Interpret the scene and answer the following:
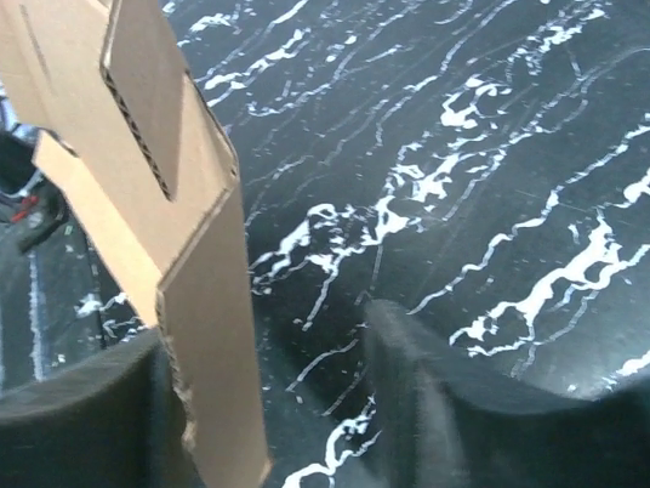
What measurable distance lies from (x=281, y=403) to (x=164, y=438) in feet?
0.644

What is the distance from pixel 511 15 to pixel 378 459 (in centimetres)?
30.4

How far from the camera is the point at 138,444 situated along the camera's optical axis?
85 millimetres

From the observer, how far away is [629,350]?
0.221 metres

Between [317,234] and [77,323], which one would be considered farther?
[77,323]

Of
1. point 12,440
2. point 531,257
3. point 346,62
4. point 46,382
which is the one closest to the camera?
point 12,440

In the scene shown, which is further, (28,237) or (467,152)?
(28,237)

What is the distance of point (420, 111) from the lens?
33.7 centimetres

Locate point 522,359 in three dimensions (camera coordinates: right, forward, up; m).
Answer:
(0.099, 0.239, -0.058)

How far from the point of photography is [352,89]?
0.376 m

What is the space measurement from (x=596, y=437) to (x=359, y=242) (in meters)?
0.270

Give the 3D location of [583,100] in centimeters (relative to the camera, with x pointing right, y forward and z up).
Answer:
(15.2, 28.4, 8.5)

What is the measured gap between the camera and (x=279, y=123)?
39.8 centimetres

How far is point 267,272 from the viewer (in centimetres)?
33.7

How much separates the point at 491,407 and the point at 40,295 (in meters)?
0.494

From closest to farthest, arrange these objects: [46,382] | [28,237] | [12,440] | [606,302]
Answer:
1. [12,440]
2. [46,382]
3. [606,302]
4. [28,237]

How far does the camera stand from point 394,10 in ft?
1.287

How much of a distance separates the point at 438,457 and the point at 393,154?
0.889 feet

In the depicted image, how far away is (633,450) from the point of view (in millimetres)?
39

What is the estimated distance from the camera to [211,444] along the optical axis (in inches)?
5.25

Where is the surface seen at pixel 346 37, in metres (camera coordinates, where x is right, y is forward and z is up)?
(0.018, 0.406, 0.174)

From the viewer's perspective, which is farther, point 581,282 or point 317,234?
point 317,234
